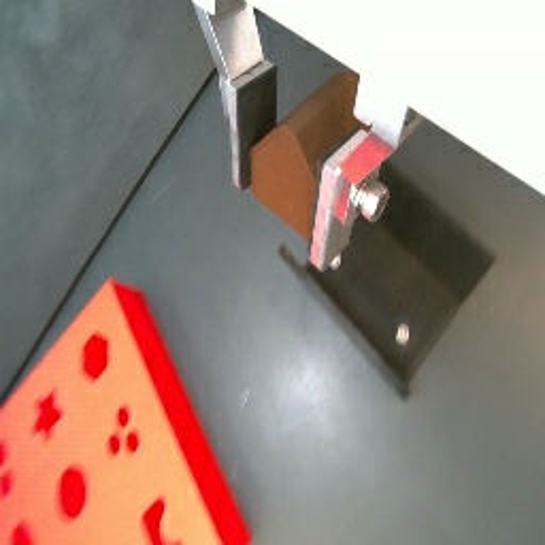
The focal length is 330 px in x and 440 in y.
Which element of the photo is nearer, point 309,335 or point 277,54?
point 309,335

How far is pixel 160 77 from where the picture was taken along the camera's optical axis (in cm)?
37.8

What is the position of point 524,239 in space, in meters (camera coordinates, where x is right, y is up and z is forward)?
(0.214, 0.022, 0.273)

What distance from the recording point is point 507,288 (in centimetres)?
27.1

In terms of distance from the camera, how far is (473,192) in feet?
0.95

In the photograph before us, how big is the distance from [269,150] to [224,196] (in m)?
0.24

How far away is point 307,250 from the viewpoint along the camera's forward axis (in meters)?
0.33

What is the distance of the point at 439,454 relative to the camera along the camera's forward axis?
0.876 feet

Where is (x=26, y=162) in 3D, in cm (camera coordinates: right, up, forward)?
(-26.2, 9.2, 36.1)

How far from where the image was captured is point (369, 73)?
7.8 centimetres

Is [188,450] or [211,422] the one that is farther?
[211,422]

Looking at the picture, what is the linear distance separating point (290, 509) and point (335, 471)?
4.8cm

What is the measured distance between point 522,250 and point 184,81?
36.1cm

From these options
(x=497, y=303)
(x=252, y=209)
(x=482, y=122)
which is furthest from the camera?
(x=252, y=209)

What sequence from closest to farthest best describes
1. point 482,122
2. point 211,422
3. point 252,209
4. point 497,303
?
point 482,122
point 497,303
point 211,422
point 252,209

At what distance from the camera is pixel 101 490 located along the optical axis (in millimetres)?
302

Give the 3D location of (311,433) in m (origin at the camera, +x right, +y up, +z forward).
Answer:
(0.041, -0.108, 0.301)

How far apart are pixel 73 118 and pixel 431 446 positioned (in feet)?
1.40

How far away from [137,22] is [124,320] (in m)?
0.24

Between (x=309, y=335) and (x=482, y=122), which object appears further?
(x=309, y=335)

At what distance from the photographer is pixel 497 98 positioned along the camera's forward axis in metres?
0.06

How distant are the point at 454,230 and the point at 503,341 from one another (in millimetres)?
80

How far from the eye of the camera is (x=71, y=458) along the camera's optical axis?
0.32 meters
